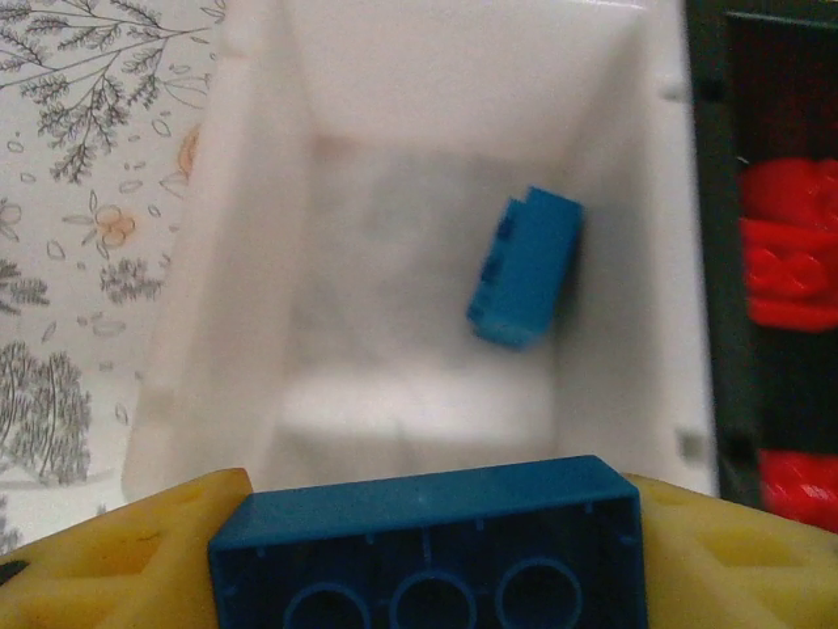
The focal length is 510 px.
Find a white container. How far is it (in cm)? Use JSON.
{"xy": [249, 262], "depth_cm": 14.5}
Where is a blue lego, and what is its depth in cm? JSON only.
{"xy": [432, 544], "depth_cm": 6.7}
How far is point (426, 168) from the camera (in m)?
0.205
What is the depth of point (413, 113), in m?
0.191
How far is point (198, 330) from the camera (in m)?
0.121
